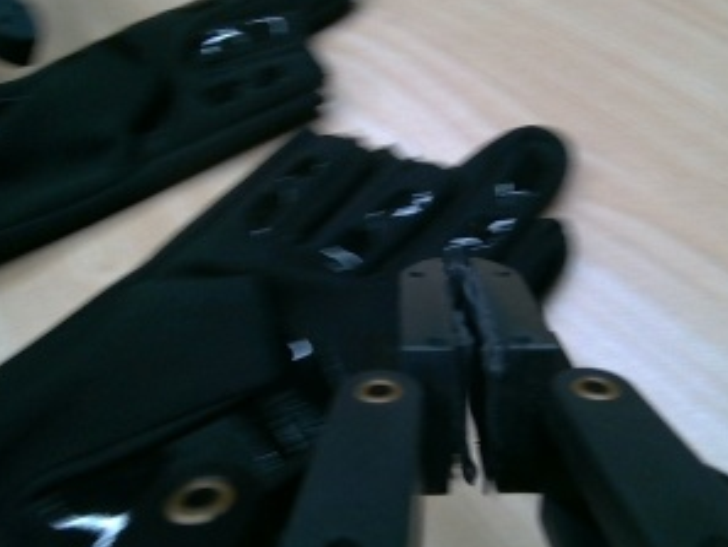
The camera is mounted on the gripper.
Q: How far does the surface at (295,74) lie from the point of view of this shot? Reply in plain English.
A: The surface at (295,74) has a depth from the camera of 0.204 m.
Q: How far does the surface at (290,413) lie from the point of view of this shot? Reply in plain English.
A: The surface at (290,413) has a depth from the camera of 0.106 m.
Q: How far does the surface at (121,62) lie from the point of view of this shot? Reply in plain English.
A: The surface at (121,62) has a depth from the camera of 0.216 m.
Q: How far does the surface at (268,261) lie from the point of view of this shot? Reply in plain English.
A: The surface at (268,261) has a depth from the camera of 0.155 m.
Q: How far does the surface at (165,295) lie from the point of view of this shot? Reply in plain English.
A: The surface at (165,295) has a depth from the camera of 0.139 m.
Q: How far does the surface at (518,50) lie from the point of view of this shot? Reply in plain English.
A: The surface at (518,50) has a depth from the camera of 0.201 m.
